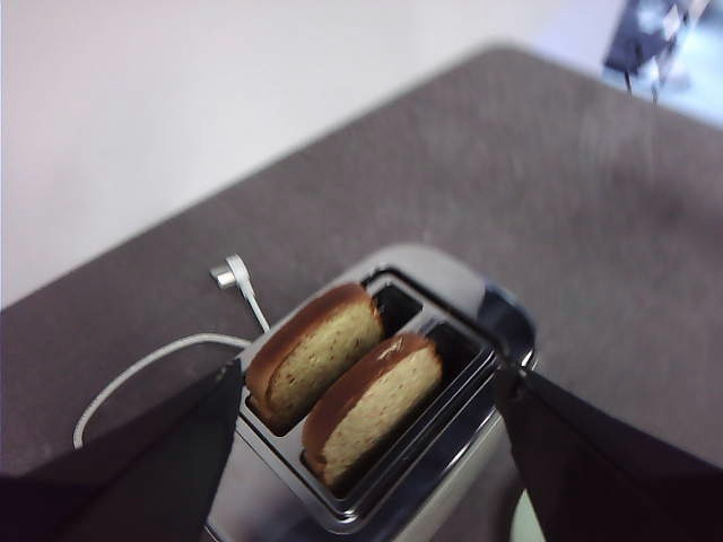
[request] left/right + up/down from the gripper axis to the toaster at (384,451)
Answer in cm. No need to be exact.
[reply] The gripper should go 1 centimeter right and 13 centimeters down.
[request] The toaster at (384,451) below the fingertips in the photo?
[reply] Yes.
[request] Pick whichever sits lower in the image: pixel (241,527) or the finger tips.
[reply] Pixel (241,527) is lower in the image.
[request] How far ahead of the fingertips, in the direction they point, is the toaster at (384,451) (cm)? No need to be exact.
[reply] It's 13 centimeters.
